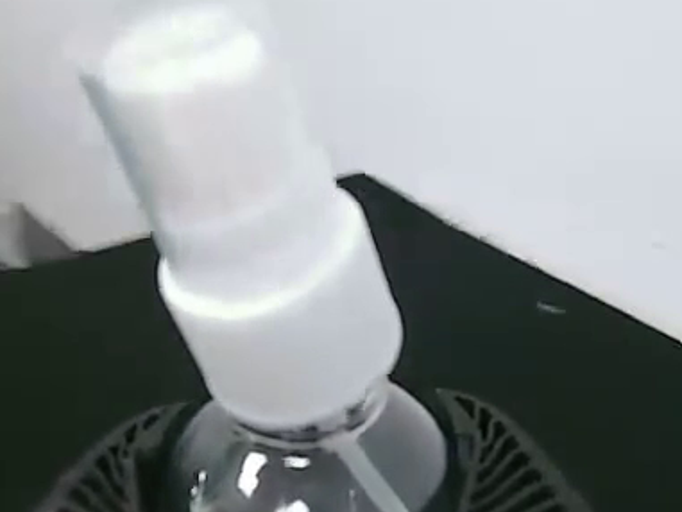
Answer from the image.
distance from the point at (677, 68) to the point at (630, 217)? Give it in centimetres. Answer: 7.5 cm.
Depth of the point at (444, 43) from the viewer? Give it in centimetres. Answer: 45.2 cm.
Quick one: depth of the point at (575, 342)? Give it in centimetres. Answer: 37.8 cm.
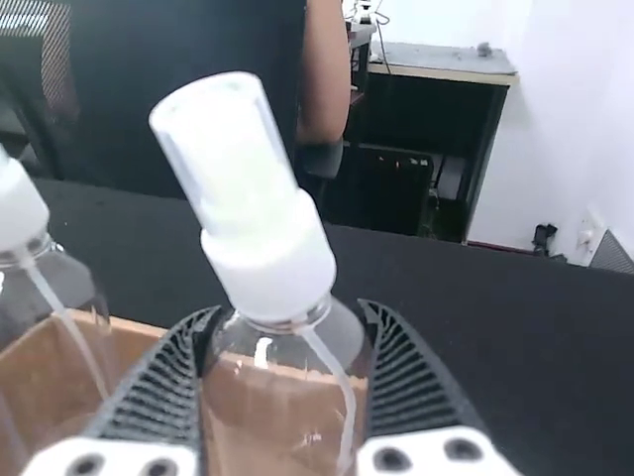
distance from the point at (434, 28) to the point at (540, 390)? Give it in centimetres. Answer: 149.5 cm.
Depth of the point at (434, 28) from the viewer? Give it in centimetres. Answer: 148.2 cm.
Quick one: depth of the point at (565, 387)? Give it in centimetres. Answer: 22.7 cm.
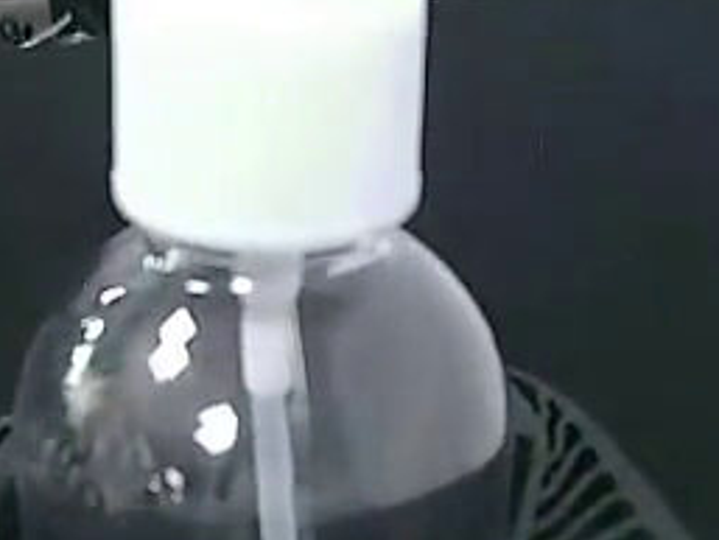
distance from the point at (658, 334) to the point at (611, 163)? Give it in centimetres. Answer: 7.3 cm.
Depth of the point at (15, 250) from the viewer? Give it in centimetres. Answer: 36.0 cm.
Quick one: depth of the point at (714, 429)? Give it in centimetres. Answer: 33.8 cm.
